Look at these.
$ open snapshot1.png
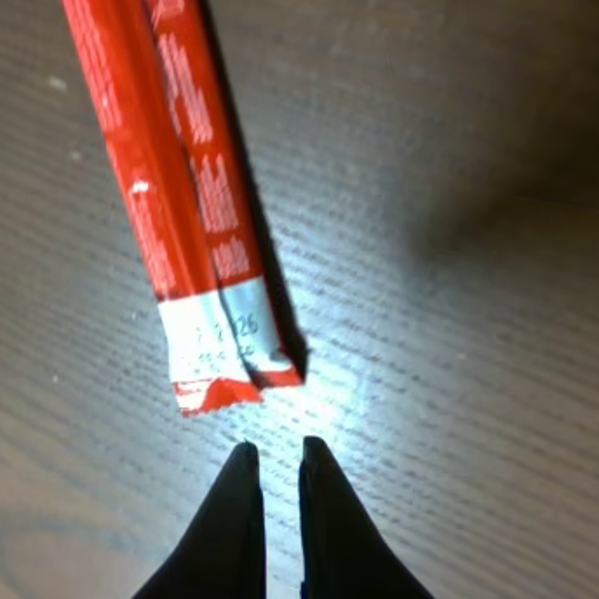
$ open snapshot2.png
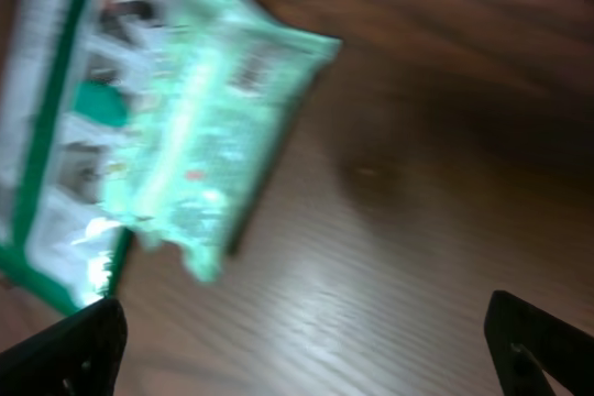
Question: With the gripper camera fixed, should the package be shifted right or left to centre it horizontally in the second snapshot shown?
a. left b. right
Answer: b

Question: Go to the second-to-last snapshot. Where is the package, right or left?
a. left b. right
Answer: a

